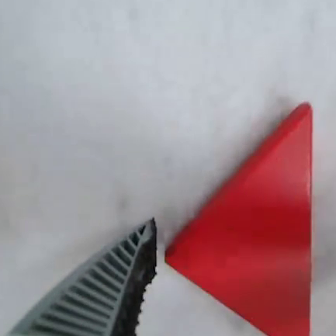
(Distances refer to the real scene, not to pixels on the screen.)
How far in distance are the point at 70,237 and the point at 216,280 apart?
0.176ft

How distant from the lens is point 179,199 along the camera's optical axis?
0.397 ft

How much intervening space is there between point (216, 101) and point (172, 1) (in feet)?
0.11

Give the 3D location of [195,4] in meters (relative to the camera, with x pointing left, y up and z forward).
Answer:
(-0.008, 0.049, 0.105)

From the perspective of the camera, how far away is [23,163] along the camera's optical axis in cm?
11.9

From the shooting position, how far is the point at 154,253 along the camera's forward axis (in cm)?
11.6

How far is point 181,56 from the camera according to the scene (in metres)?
0.11

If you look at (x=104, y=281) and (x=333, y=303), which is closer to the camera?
(x=104, y=281)

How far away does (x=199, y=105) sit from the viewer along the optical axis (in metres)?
0.11

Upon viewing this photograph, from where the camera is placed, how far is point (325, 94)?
111mm

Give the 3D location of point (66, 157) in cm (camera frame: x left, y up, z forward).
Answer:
(3.4, 0.3, 11.8)

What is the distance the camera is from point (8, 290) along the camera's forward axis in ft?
0.43

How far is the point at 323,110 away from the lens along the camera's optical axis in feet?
0.37

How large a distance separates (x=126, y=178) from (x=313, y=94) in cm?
6.7

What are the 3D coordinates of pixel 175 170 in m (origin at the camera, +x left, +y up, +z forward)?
(-0.003, -0.001, 0.119)

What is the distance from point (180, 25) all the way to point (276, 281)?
9.1 centimetres

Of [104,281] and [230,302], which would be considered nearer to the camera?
[104,281]

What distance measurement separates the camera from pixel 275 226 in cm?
11.4

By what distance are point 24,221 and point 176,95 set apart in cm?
6.9

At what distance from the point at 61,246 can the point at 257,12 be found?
0.332ft
